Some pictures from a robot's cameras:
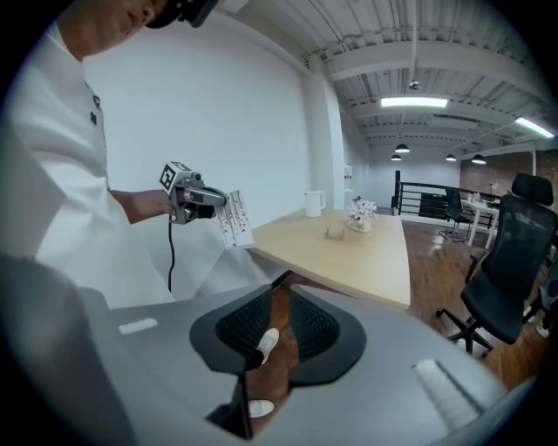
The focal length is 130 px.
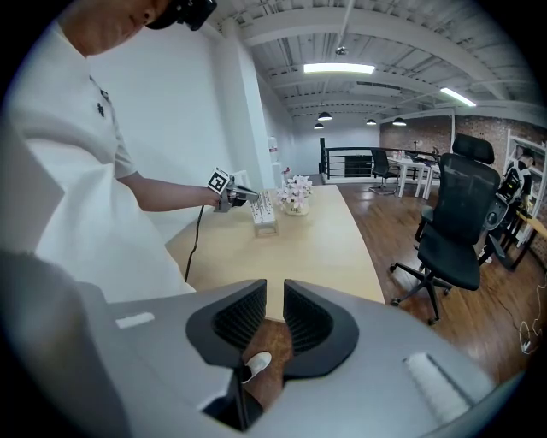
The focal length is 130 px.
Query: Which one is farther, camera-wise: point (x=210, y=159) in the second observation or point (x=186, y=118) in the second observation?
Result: point (x=210, y=159) in the second observation
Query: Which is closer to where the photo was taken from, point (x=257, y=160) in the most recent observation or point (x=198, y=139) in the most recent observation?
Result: point (x=198, y=139) in the most recent observation
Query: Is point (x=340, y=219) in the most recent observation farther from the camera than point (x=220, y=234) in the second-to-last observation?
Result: no
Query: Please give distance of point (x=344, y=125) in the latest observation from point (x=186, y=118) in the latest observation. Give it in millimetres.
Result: 5755mm
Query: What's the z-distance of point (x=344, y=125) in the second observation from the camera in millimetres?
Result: 4228mm
